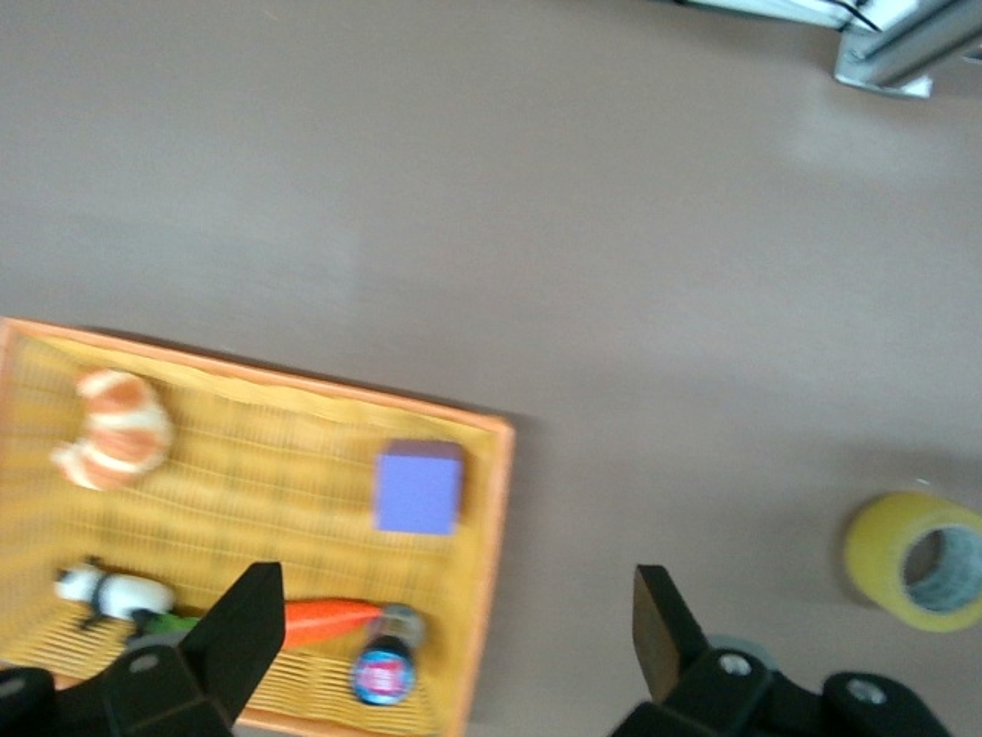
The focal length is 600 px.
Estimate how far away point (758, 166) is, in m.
0.51
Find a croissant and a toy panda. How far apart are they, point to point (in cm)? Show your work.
Croissant: at (111, 429), depth ~ 45.5 cm
Toy panda: at (111, 593), depth ~ 48.8 cm
Difference across the image ~ 14.1 cm
Depth difference = 48.8 - 45.5 = 3.3 cm
Straight-line distance = sqrt(difference across the image**2 + depth difference**2) = sqrt(14.1**2 + 3.3**2) = 14.5 cm
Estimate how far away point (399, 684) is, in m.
0.44
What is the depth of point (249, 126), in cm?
49.1
